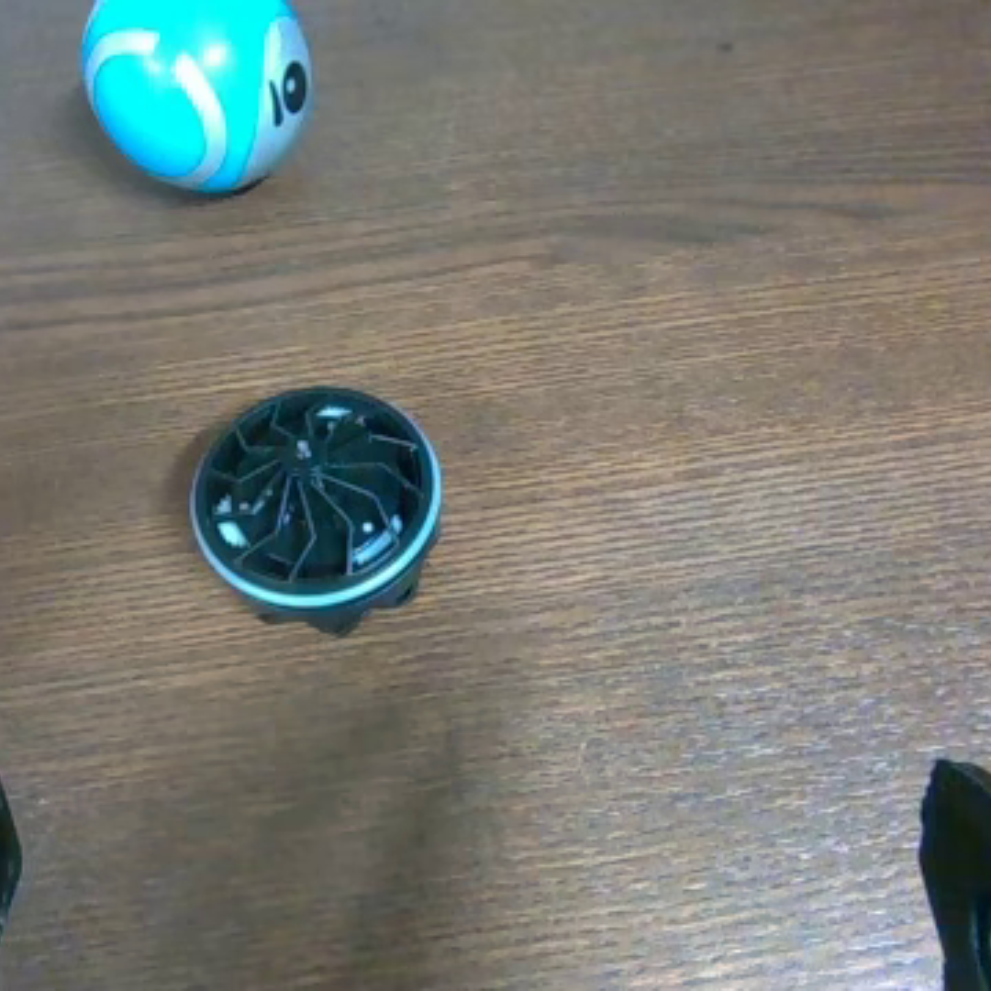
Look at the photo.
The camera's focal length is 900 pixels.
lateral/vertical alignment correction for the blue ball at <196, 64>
62 mm left and 76 mm up
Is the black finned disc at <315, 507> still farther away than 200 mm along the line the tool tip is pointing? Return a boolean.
false
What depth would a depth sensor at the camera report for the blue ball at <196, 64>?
219 mm
